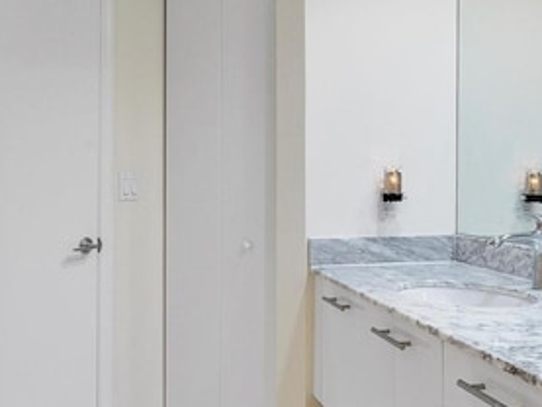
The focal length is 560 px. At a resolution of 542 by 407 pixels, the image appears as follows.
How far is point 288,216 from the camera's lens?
2117 millimetres

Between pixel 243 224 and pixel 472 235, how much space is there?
874mm

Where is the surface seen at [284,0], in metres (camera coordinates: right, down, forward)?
(0.04, -0.76, 2.11)

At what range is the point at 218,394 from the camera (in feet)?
7.85

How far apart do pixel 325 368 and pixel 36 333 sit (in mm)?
1053

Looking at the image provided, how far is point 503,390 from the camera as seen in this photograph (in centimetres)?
108

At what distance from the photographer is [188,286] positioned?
2455 millimetres

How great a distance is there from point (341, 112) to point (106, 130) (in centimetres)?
93

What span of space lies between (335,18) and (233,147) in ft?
2.10

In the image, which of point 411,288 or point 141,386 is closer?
point 411,288

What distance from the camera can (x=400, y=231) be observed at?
220 cm

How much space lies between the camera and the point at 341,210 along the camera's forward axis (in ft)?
7.01

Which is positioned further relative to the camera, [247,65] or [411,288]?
[247,65]

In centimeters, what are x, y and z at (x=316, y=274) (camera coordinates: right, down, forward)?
(15, 26, 208)

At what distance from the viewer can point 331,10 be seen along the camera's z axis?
209 cm

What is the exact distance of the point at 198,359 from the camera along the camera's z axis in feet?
8.01

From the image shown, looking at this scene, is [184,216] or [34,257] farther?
[184,216]

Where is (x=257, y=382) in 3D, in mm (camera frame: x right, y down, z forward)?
(-67, 721, 2306)

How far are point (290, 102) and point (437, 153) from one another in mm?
603

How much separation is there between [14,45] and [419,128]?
152 cm

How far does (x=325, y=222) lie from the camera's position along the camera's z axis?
2.12 metres
